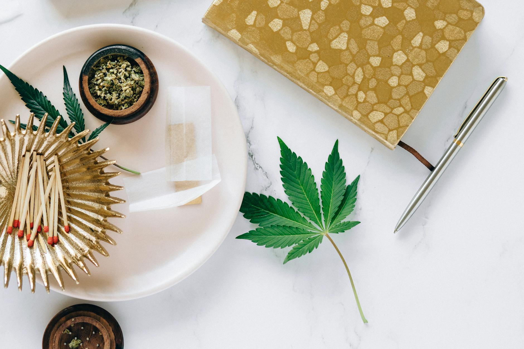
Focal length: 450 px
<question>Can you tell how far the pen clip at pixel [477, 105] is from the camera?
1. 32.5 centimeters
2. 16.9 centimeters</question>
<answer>1</answer>
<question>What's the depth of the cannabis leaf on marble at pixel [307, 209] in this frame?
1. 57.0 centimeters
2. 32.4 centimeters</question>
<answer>2</answer>
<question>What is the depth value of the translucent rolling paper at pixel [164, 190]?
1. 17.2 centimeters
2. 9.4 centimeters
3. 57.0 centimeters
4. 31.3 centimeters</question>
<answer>4</answer>
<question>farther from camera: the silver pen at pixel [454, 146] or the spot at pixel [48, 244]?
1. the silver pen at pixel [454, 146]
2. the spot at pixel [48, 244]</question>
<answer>1</answer>
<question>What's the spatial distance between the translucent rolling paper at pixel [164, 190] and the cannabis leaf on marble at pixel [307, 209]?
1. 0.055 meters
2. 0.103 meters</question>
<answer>2</answer>
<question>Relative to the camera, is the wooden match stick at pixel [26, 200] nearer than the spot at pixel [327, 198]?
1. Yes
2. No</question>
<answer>1</answer>
